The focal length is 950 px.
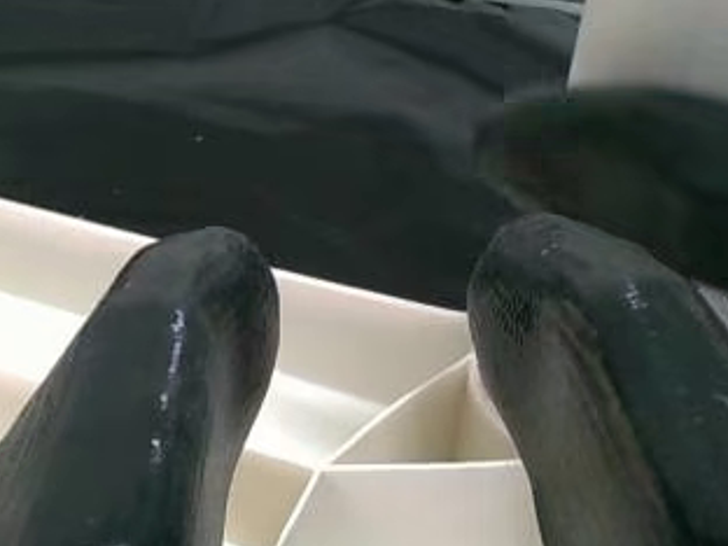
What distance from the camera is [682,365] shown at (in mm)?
67

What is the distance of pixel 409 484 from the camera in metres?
0.171

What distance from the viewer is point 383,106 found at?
37.1 cm

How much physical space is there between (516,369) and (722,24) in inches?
3.44

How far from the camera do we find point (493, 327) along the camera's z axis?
0.094m

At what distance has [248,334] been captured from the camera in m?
0.088

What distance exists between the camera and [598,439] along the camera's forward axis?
70mm

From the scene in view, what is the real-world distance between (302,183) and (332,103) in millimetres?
63

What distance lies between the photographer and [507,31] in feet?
1.421

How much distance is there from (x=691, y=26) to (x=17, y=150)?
0.824 ft

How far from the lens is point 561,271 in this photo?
0.262ft

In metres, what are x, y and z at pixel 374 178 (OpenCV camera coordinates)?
(0.003, -0.033, 0.325)

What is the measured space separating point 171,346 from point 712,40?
0.374ft

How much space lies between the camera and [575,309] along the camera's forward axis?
2.93 inches

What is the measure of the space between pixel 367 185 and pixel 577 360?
25.3cm

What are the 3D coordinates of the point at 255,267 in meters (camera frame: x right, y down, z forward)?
(-0.011, -0.001, 0.097)

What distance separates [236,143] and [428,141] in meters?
0.070

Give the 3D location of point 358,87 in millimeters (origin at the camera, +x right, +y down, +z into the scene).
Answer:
(-3, -76, 384)
